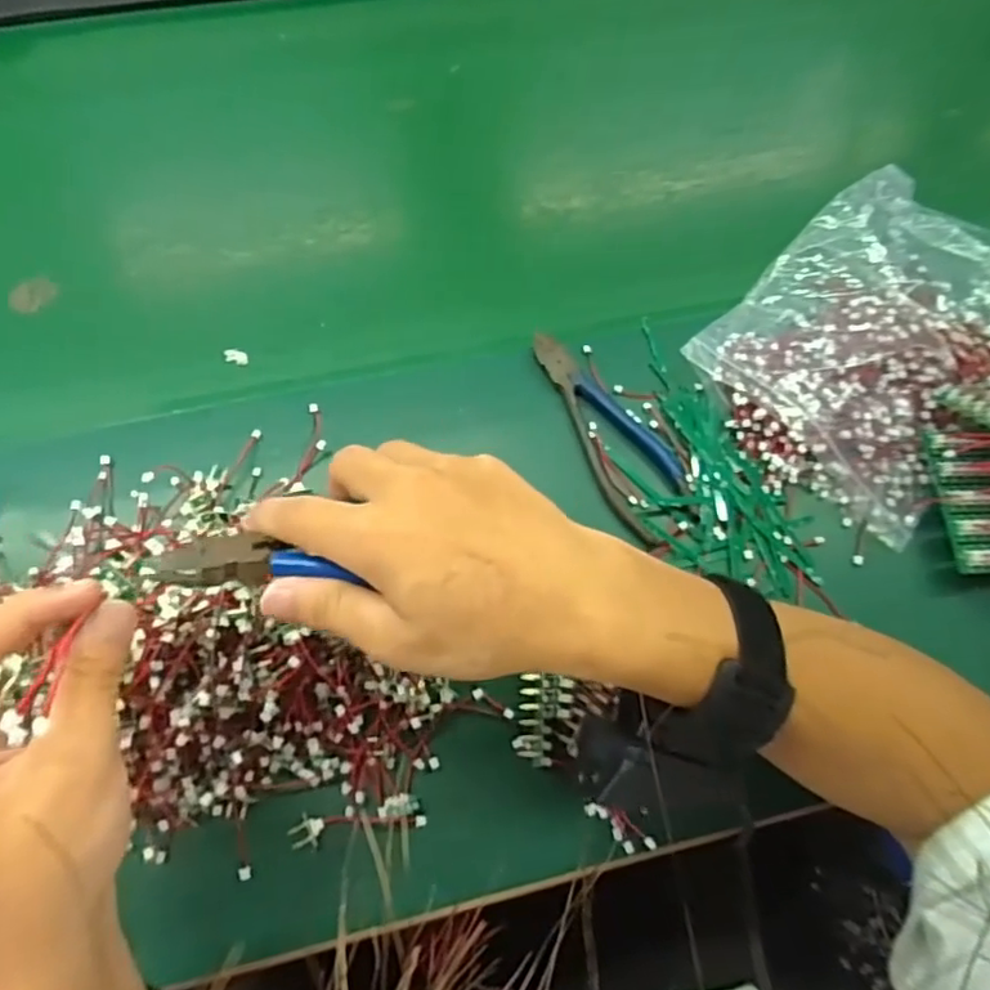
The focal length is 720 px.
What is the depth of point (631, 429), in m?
0.428
